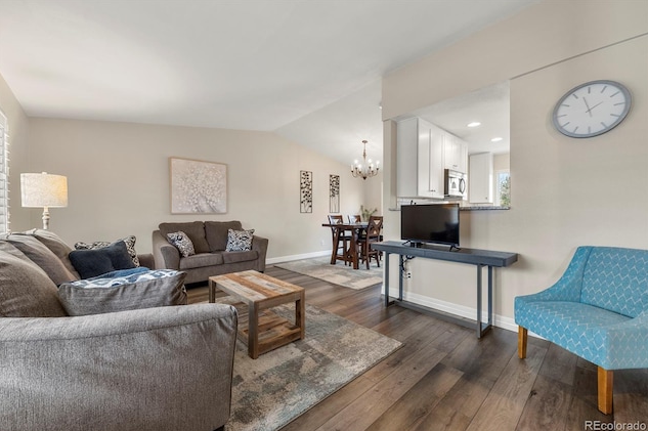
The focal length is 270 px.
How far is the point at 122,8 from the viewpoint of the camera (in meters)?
1.86

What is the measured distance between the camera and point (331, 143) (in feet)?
19.1

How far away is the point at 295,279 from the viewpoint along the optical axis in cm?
418

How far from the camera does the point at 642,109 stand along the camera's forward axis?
1816mm

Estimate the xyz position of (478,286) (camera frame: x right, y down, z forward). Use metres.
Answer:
(1.37, 0.63, 2.37)

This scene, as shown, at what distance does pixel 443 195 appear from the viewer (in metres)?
3.87

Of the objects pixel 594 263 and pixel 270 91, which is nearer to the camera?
pixel 594 263

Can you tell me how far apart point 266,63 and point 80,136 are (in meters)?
3.03

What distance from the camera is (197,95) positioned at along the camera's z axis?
334 centimetres

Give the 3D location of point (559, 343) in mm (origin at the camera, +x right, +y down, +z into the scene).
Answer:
(1429, 778, 1617)

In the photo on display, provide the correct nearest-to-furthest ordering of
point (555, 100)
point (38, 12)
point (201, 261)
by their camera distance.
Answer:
point (38, 12) → point (555, 100) → point (201, 261)

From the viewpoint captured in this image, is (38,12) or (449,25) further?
(449,25)

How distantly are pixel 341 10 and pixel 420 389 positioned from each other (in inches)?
110

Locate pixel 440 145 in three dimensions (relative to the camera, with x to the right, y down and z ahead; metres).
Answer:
(1.63, -0.97, 3.72)

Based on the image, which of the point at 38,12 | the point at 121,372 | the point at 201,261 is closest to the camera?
the point at 121,372

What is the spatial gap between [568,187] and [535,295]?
2.96 ft

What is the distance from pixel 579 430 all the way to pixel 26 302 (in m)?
2.51

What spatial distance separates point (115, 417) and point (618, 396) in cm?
253

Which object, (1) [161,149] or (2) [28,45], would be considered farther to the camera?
(1) [161,149]

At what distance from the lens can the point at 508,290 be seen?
2427mm

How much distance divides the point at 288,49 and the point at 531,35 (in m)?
2.12

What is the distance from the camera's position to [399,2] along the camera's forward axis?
211 cm

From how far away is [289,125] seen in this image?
516 cm
